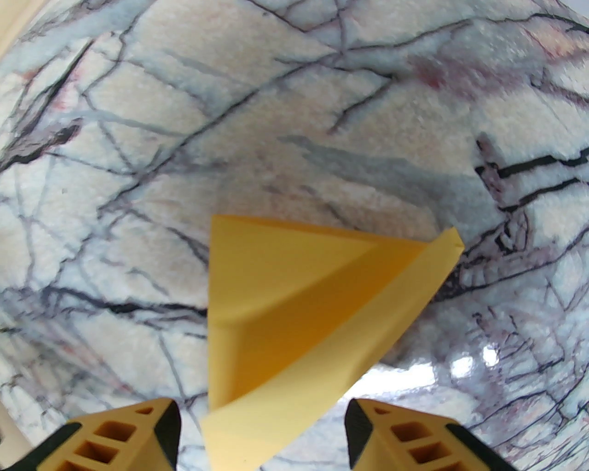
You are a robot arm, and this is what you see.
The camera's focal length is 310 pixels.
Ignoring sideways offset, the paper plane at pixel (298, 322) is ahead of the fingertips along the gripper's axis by 22 millimetres.
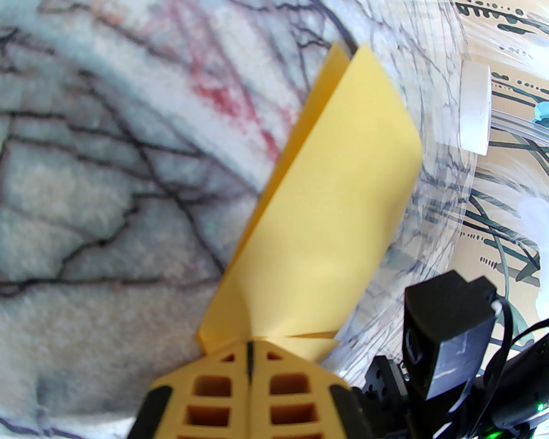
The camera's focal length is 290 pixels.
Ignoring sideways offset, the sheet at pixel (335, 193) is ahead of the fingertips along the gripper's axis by 26 millimetres.
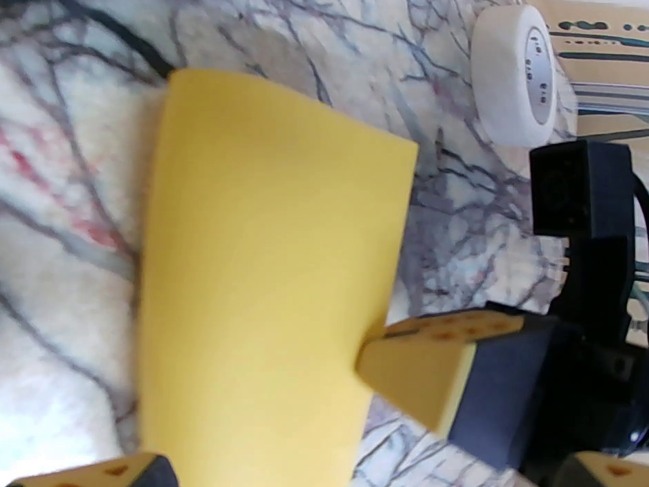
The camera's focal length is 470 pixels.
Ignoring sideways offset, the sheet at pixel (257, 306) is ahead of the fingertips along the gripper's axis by 54 millimetres.
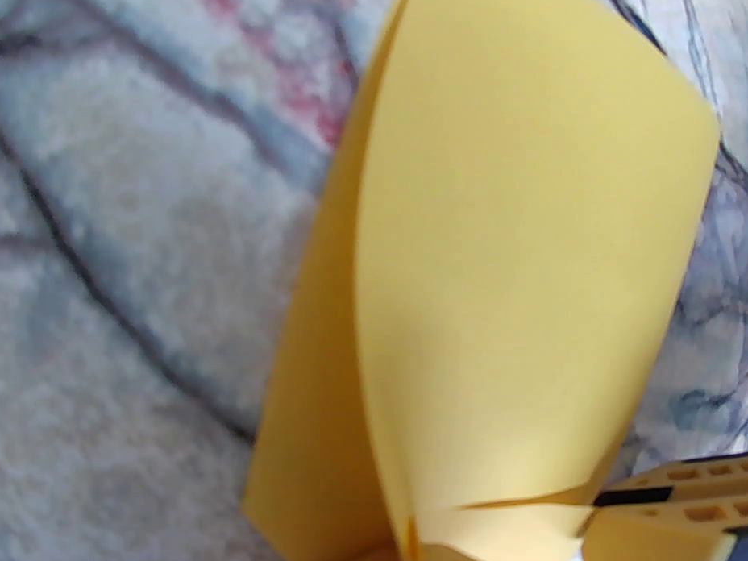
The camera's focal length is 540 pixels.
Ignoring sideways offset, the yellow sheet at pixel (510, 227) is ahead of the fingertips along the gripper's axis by 22 millimetres.
